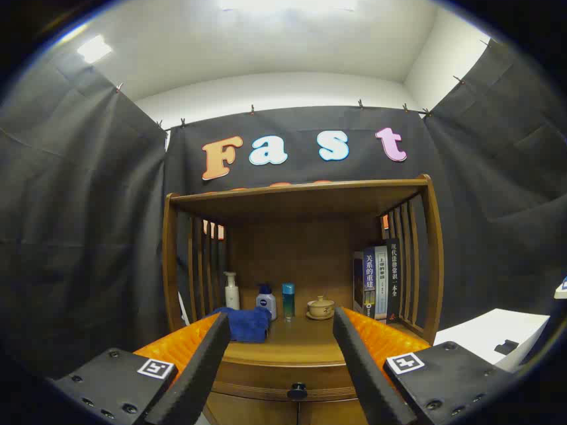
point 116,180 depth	0.938 m.
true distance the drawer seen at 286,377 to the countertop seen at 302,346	0.113 m.
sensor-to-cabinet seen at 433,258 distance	0.348 m.
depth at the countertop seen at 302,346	0.407 m.
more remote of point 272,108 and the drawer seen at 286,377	Point 272,108.
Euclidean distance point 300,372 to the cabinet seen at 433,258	0.368 m.
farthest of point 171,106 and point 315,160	Point 171,106.
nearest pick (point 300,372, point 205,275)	Point 300,372.
